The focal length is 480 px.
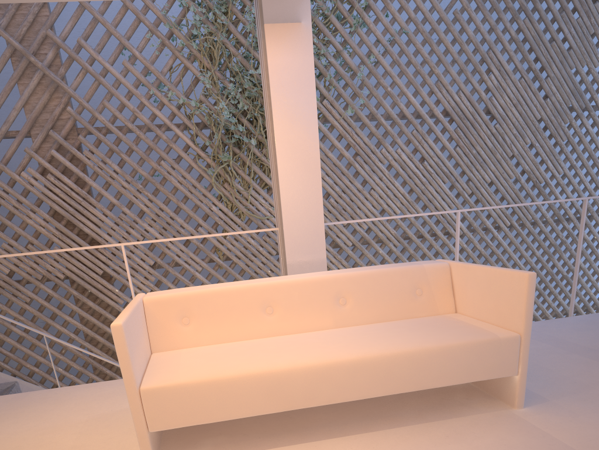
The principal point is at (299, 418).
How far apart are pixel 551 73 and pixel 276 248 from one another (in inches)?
91.3

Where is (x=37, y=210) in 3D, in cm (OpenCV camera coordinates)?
(-150, -120, 277)

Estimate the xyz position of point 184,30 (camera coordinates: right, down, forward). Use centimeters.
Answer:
(-92, -309, 384)

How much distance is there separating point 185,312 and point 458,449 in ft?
2.71

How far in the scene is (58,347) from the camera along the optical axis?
4523 mm

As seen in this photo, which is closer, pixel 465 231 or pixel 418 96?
pixel 465 231

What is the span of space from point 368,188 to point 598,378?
3733 millimetres

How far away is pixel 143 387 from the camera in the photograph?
1066mm

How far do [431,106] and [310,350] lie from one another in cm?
293

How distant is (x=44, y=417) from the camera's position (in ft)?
5.06

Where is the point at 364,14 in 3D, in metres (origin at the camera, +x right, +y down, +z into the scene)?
(0.40, -2.45, 2.92)

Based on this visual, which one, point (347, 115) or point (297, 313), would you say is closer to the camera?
point (297, 313)

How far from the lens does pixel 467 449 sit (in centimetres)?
109

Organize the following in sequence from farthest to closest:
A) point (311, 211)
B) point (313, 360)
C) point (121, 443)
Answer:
point (311, 211), point (121, 443), point (313, 360)

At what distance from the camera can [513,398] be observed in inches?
50.2

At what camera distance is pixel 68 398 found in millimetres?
1705

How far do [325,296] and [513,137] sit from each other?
3017mm

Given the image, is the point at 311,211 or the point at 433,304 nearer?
the point at 433,304

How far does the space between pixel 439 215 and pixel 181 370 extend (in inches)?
119

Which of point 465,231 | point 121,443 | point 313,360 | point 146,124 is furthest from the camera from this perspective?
point 465,231

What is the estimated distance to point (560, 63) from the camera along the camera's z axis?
11.1 feet

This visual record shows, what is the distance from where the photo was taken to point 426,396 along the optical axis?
4.64 ft

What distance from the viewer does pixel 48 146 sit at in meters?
2.75
